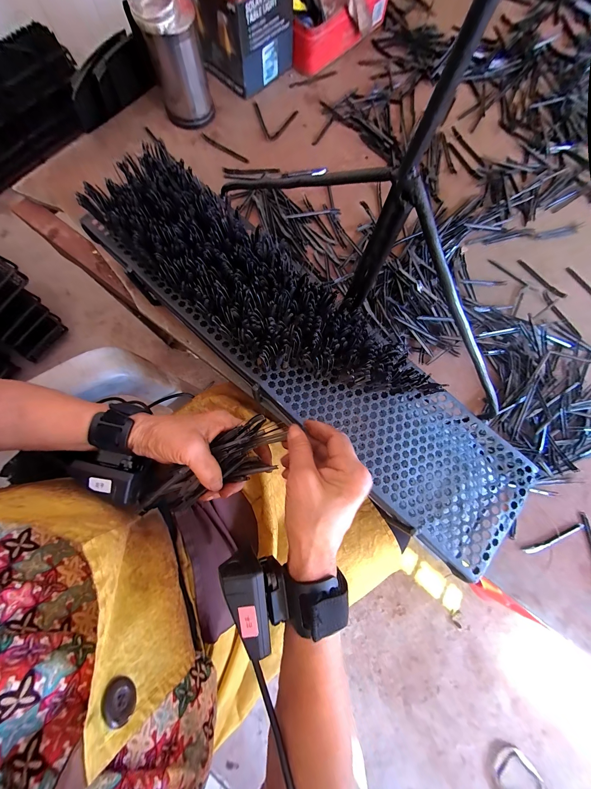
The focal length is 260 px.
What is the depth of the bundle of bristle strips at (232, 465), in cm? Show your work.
Opposite edges: (140, 503), (287, 431)
Real size ≈ 16.7 cm
Size in the image = sqrt((287 - 140)^2 + (503 - 431)^2) = 164 px
Depth = focal length * real size / size in the image = 260 * 16.7 / 164 = 26.5 cm
